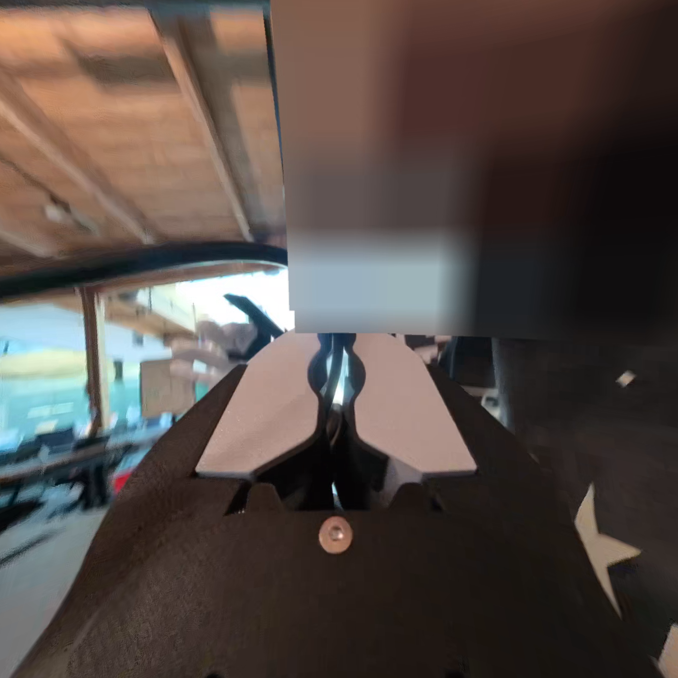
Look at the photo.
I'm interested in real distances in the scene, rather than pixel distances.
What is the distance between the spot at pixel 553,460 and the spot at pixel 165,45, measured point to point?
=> 9 feet
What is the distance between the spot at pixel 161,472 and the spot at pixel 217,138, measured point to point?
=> 11 feet
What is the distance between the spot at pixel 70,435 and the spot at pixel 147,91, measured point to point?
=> 12 feet
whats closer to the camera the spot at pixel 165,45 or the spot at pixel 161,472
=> the spot at pixel 161,472
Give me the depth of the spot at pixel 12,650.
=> 1 foot
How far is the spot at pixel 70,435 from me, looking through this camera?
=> 11 feet
